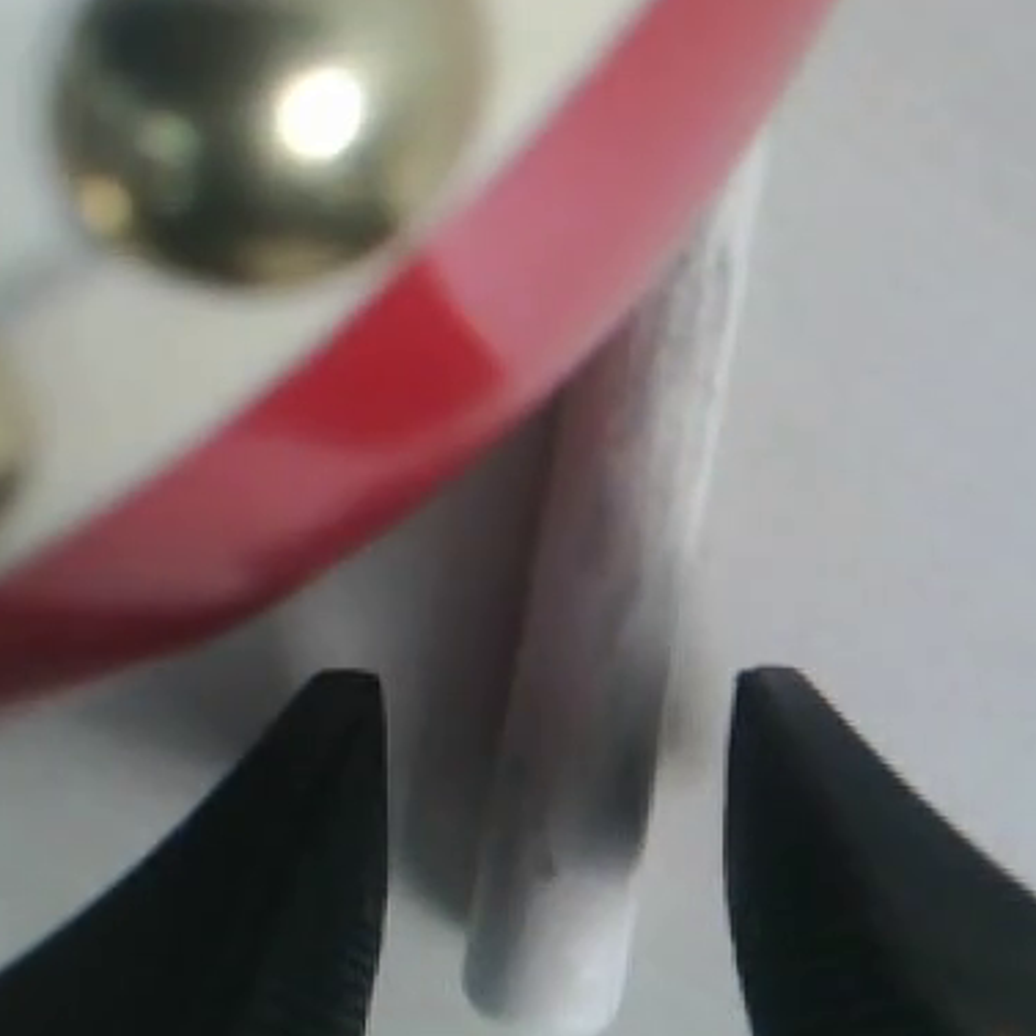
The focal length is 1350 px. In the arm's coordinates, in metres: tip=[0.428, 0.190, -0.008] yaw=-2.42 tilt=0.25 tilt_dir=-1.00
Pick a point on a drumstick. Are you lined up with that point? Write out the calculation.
Drumstick: at (556, 902)
Spot straight below the gripper: (562, 758)
Gap right in the image: about 0.001 m
Gap up in the image: about -0.013 m
Image right, in the arm's axes = (cos(yaw), sin(yaw)) = (cos(-2.42), sin(-2.42)) = (-0.751, -0.661)
Image up, in the arm's axes = (-sin(yaw), cos(yaw)) = (0.661, -0.751)
Move = gap right * image right + gap up * image up = 0.001 * (-0.751, -0.661) + (-0.013) * (0.661, -0.751) = (-0.009, 0.009) m
Goal = tip + move = (0.428, 0.190) + (-0.009, 0.009) = (0.419, 0.199) m
Length of the move = sqrt((-0.009)^2 + 0.009^2) = 0.013 m
Lined up (within 0.02 m)? 0.013 < 0.02, so yes
